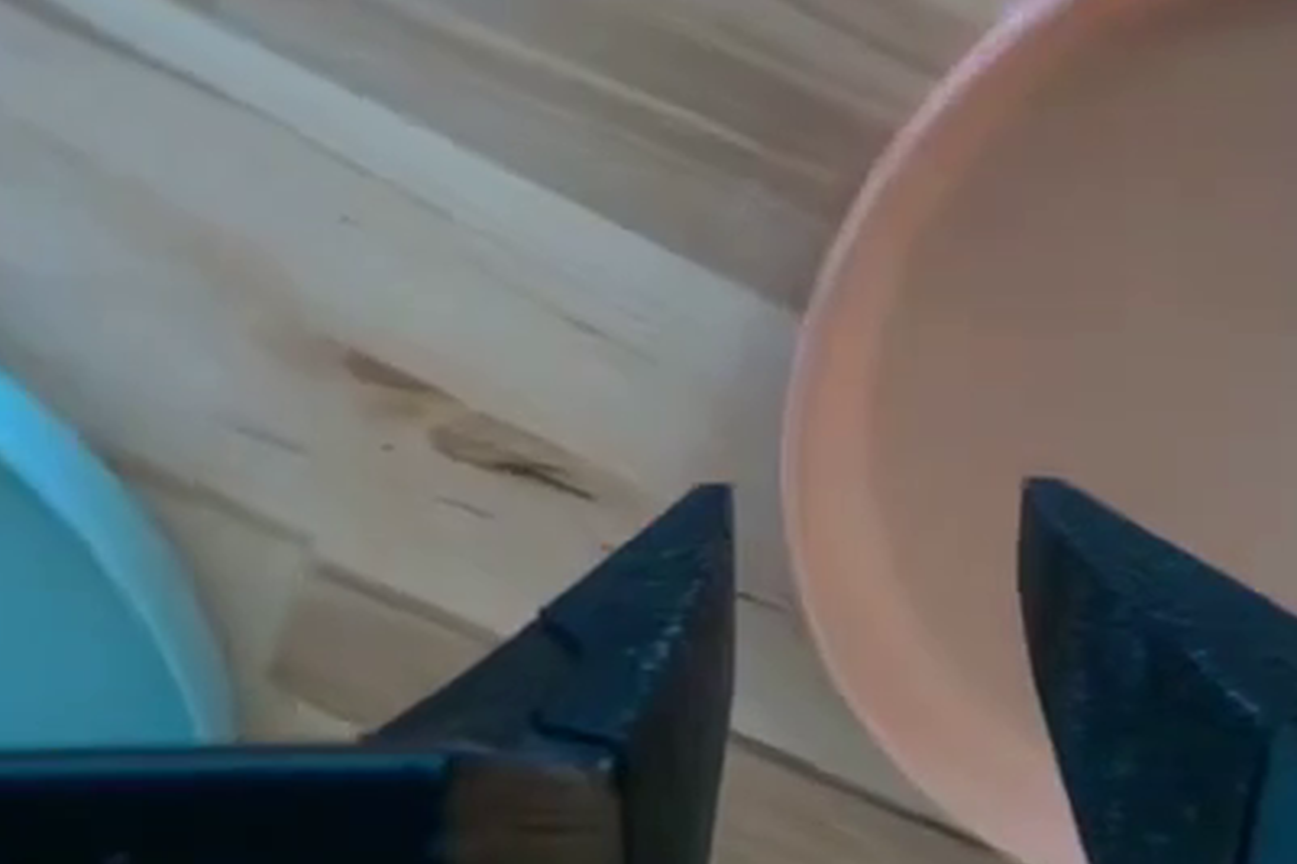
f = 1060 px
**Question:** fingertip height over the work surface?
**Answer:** about 70 millimeters

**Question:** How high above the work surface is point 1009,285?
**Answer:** about 0 millimeters

